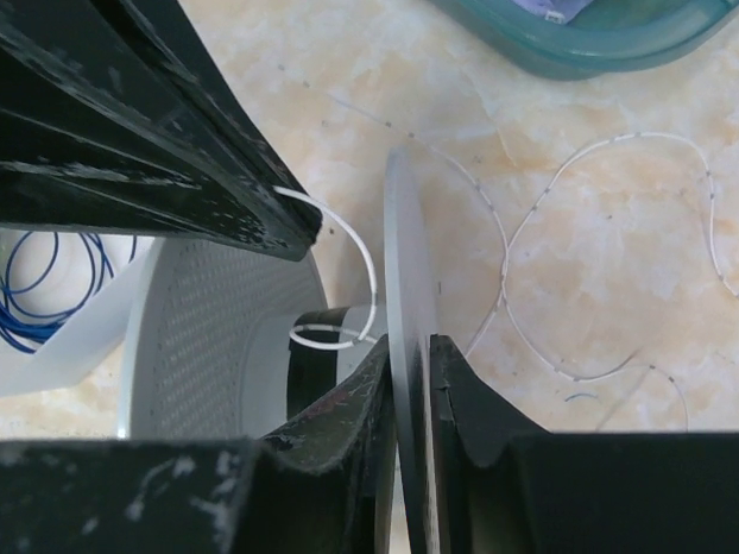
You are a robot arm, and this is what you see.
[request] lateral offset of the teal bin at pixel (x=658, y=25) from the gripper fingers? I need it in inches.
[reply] right by 4.4
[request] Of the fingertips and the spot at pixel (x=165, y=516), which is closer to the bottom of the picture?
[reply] The spot at pixel (x=165, y=516)
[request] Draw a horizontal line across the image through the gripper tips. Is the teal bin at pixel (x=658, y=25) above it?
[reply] Yes
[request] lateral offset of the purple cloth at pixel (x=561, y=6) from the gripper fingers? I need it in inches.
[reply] right by 3.2
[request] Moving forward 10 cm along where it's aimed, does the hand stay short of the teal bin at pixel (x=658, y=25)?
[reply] Yes
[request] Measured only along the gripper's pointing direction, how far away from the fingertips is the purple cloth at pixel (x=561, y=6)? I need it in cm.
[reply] 23.6
